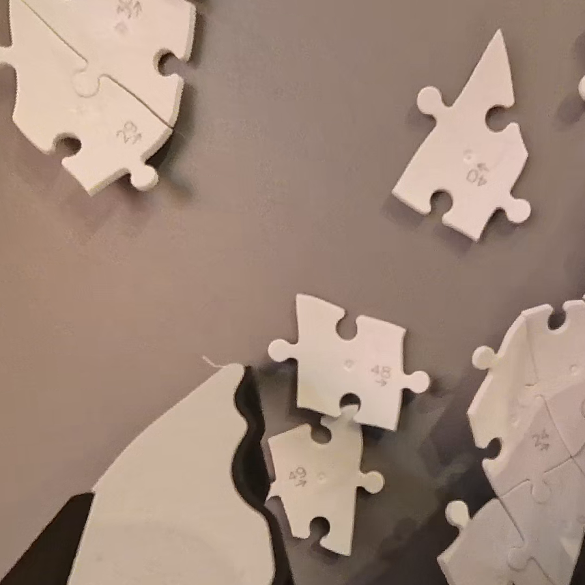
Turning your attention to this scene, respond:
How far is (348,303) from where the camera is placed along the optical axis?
0.142m

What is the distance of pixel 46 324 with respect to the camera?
16.0 cm

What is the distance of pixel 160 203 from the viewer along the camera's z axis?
152 millimetres

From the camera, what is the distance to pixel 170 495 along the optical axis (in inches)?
3.49

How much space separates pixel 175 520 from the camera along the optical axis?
8.3cm

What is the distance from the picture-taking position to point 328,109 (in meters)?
0.141

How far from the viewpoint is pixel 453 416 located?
0.136 m

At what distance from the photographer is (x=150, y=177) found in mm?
141

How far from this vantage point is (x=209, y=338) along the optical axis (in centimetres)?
15.0
